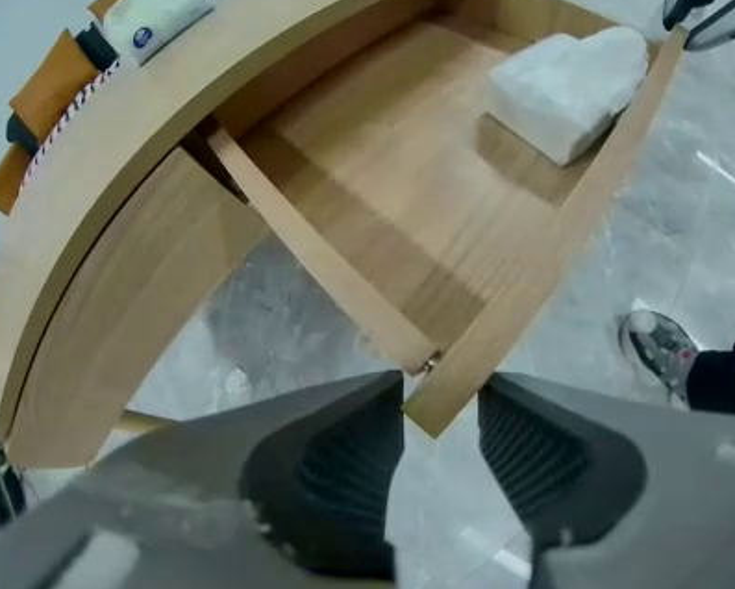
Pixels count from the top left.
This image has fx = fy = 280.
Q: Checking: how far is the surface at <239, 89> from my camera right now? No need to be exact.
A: 213 mm.
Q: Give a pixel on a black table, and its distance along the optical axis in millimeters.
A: Can't see any black table.
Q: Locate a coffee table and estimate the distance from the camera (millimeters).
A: <260, 30>, 146 mm
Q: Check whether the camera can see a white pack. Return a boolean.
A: True
